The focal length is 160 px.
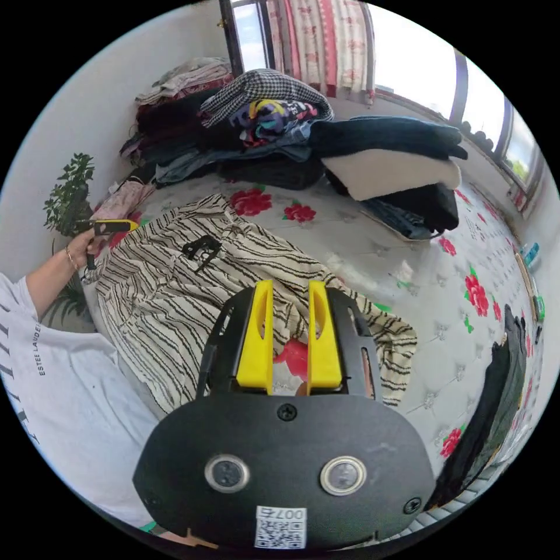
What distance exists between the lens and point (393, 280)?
0.440m

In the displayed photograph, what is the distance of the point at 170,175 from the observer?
0.773 meters

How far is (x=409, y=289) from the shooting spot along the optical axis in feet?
1.385

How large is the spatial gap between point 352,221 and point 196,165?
0.939 m

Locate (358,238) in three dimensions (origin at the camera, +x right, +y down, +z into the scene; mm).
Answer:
(276, -158, 521)

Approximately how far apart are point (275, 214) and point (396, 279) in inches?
19.02

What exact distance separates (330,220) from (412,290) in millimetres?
375

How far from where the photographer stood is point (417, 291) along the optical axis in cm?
41.5

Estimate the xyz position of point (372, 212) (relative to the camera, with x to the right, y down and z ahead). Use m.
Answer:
(0.379, -0.293, 0.567)

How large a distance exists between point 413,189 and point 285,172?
525 millimetres

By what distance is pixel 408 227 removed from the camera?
487 millimetres

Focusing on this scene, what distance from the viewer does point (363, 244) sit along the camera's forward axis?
0.509m

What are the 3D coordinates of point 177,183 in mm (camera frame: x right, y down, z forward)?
(-668, -665, 842)

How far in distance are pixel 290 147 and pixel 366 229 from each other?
17.27 inches

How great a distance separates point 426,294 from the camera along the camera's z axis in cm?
40.7

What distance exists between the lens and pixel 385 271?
456 mm

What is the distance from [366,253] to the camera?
490 millimetres
